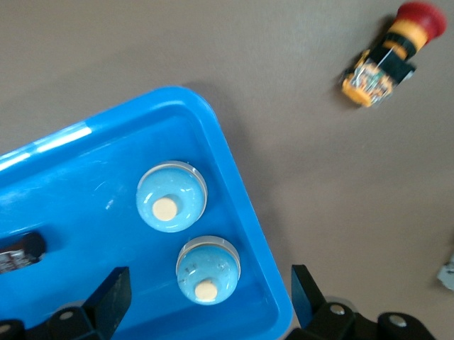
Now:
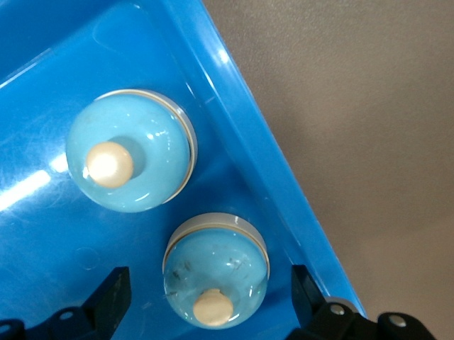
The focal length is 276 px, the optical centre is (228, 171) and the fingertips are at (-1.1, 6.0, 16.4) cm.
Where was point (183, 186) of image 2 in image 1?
[197, 219]
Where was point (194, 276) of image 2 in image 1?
[197, 272]
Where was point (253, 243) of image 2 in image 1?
[232, 256]
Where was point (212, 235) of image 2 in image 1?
[209, 249]
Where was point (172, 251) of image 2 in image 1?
[186, 255]
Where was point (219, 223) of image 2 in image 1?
[214, 243]
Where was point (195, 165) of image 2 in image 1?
[205, 207]
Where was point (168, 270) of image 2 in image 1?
[182, 266]
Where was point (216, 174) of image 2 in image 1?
[216, 213]
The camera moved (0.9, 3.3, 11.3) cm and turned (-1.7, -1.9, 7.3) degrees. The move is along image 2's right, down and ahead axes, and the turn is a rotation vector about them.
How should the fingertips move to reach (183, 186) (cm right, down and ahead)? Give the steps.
Same point in image 1: (197, 219)
Lens distortion: small
With the camera's turn undone = (197, 219) rotated by (1.7, 1.9, -7.3) degrees = (212, 213)
Parallax in x = 212 - 183 = 29 px
Pixels from centre = 212 - 228 = -16 px
Depth = (focal length * move right - pixels from centre * move ahead) / parallax = (276 * 0.9 - (-16) * 11.3) / 29 = (248.4 - (-180.8)) / 29 = 429.2 / 29 = 14.8 cm
Right of the camera = (x - centre x) * depth / focal length = (183 - 228) * 14.8 / 276 = -2.4 cm
Down from the camera = (y - centre y) * depth / focal length = (186 - 171) * 14.8 / 276 = 0.8 cm
Offset = (right, down, depth) - fingertips = (-2.4, 0.8, 14.8) - (-1.1, 6.0, 16.4) = (-1.3, -5.2, -1.6) cm
Between the fingers? no
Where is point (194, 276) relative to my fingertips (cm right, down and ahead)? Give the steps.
Same point in image 1: (197, 272)
Lens distortion: small
With the camera's turn undone = (197, 272) rotated by (1.7, 1.9, -7.3) degrees = (219, 265)
Parallax in x = 219 - 194 = 25 px
Pixels from centre = 219 - 228 = -9 px
Depth = (focal length * move right - pixels from centre * move ahead) / parallax = (276 * 0.9 - (-9) * 11.3) / 25 = (248.4 - (-101.7)) / 25 = 350.1 / 25 = 14.0 cm
Right of the camera = (x - centre x) * depth / focal length = (194 - 228) * 14.0 / 276 = -1.7 cm
Down from the camera = (y - centre y) * depth / focal length = (276 - 171) * 14.0 / 276 = 5.3 cm
Offset = (right, down, depth) - fingertips = (-1.7, 5.3, 14.0) - (-1.1, 6.0, 16.4) = (-0.6, -0.7, -2.4) cm
Between the fingers? yes
